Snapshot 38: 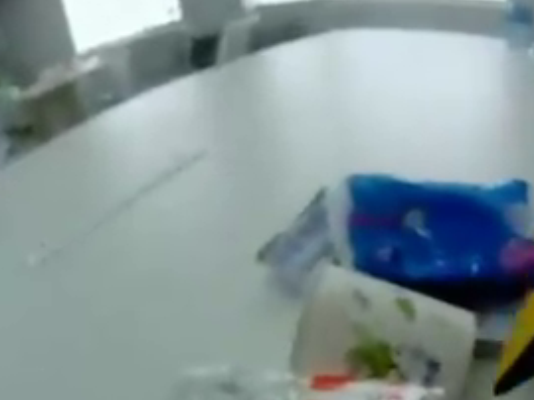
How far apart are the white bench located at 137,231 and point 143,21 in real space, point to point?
353.9 cm
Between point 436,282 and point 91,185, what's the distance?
51.5 cm
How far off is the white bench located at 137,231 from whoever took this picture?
42.6 cm
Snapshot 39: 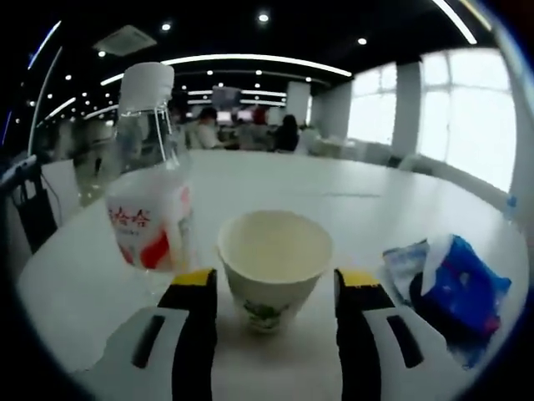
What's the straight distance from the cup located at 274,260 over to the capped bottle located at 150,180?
8.3 cm
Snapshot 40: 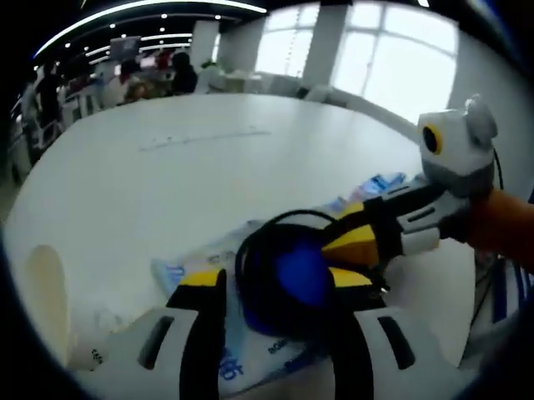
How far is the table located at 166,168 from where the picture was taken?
22.2 cm
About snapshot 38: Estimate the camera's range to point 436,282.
22.4 cm
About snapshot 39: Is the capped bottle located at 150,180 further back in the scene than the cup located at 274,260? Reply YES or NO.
NO
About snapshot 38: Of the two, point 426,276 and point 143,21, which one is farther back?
point 143,21
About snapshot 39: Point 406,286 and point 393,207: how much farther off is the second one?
23.9 cm
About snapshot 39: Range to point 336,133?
456.5 cm
